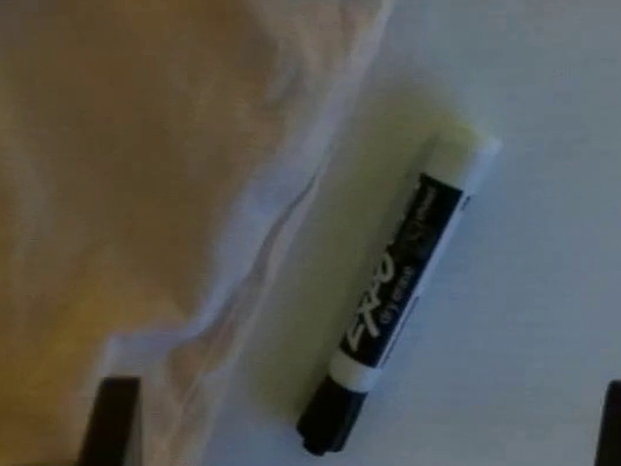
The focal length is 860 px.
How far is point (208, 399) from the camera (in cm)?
28.6
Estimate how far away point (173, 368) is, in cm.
27.7
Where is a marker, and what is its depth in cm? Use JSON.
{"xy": [459, 158], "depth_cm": 26.7}
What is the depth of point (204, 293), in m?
0.266
